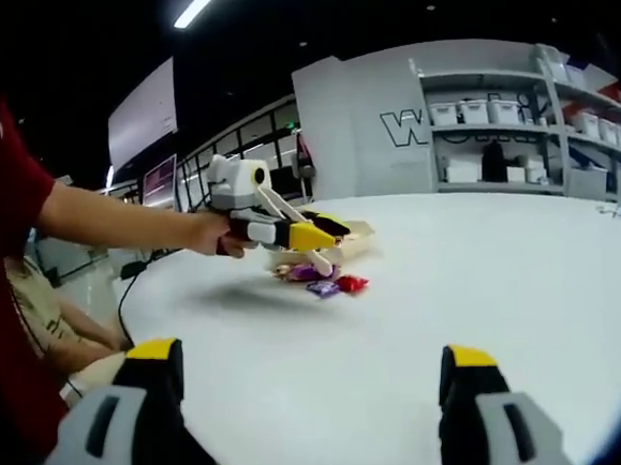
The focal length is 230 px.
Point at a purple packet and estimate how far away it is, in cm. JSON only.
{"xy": [323, 288], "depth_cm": 27.6}
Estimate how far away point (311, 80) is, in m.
2.389
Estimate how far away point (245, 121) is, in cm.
374.5
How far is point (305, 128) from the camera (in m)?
2.656
